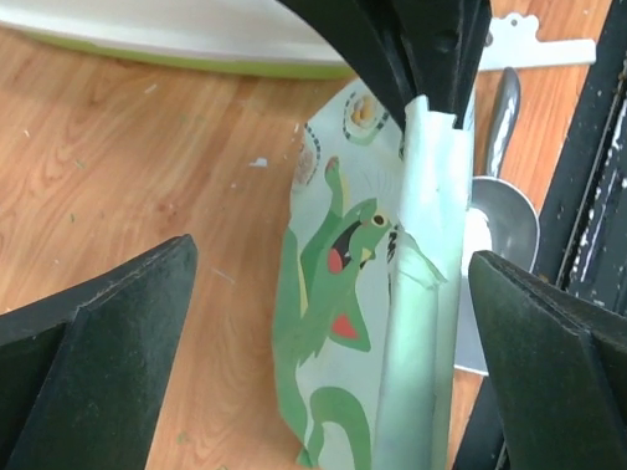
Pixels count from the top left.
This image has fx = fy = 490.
- If I crop the image to keep only what lies right of the gripper, will the scoop at (x=503, y=226) still be in the crop?
- yes
- To push the scoop at (x=503, y=226) off the nearer of the photo's left and right edges, which side of it do I poke, left or right?
- left
